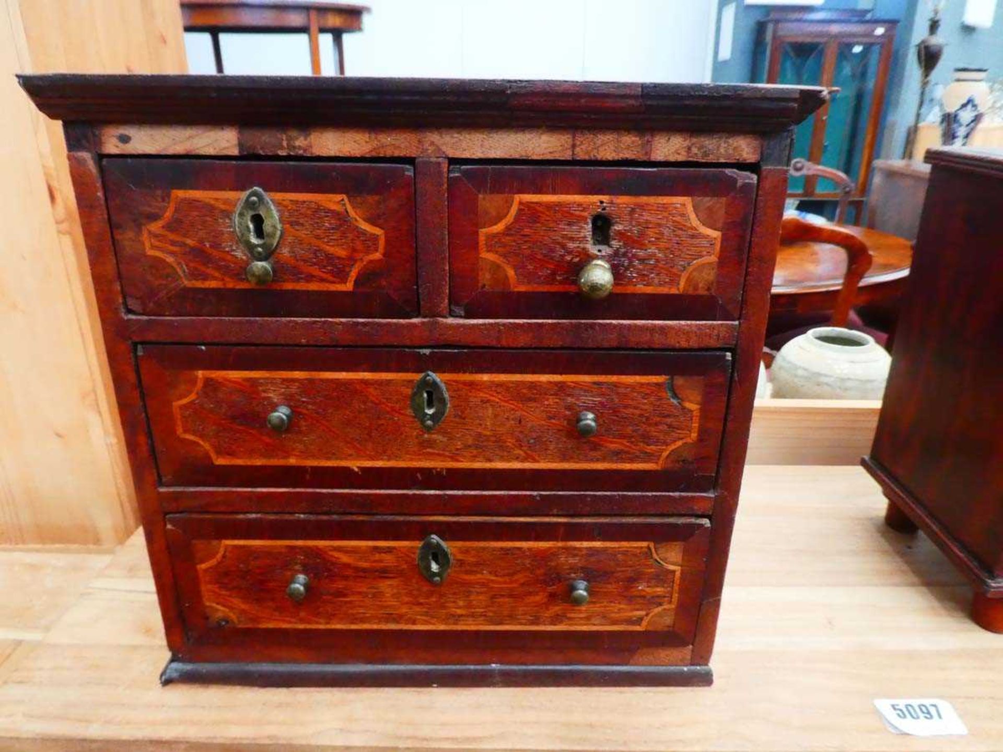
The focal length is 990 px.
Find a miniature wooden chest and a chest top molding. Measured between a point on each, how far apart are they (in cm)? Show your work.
Miniature wooden chest: at (430, 364), depth ~ 58.0 cm
Chest top molding: at (415, 103), depth ~ 52.0 cm
Difference in the image plane ~ 13.6 cm
Depth difference = 58.0 - 52.0 = 6.0 cm
Total distance = sqrt(difference in the image plane**2 + depth difference**2) = sqrt(13.6**2 + 6.0**2) = 14.9 cm
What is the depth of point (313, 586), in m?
0.635
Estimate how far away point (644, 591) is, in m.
0.637
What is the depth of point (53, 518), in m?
0.814
